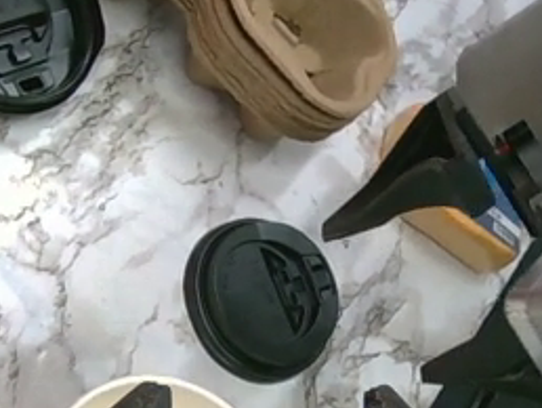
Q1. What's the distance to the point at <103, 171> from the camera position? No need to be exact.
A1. It's 42 centimetres away.

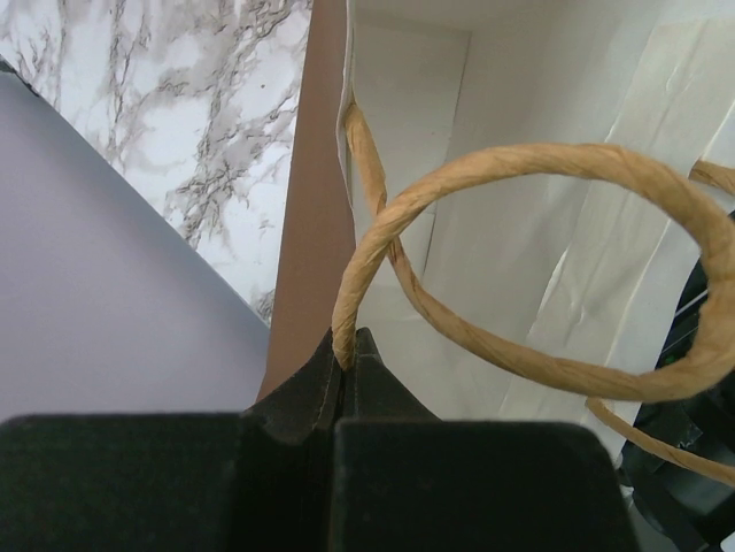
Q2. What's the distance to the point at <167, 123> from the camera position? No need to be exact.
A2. It's 47 centimetres away.

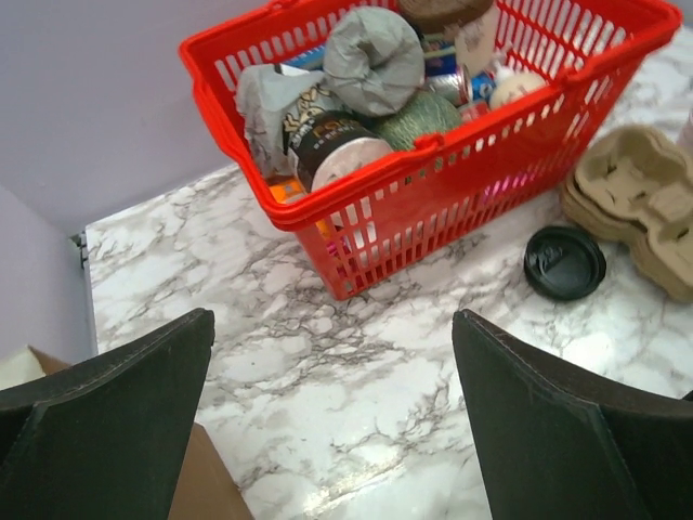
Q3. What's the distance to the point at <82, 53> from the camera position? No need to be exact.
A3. It's 52 centimetres away.

